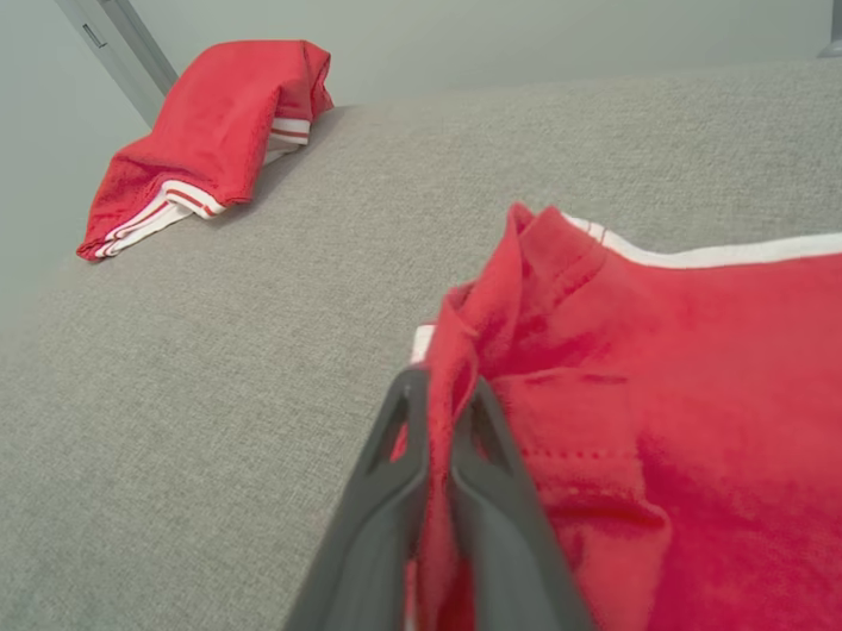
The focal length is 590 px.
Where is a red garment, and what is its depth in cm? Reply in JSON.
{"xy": [247, 99], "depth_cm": 42.0}
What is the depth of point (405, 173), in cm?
34.8
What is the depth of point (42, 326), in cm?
41.4
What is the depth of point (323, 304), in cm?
28.5
